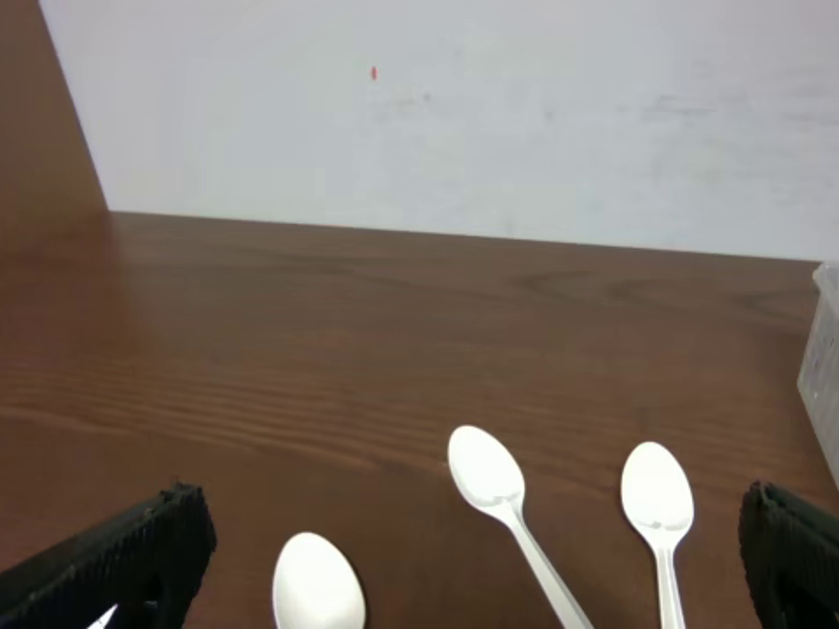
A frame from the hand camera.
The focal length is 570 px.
**Question:** Straight-line distance, gripper fingertips to the white plastic spoon at column 486, row 472?
[A] 59 millimetres
[B] 145 millimetres
[C] 93 millimetres
[D] 227 millimetres
**Answer:** [D] 227 millimetres

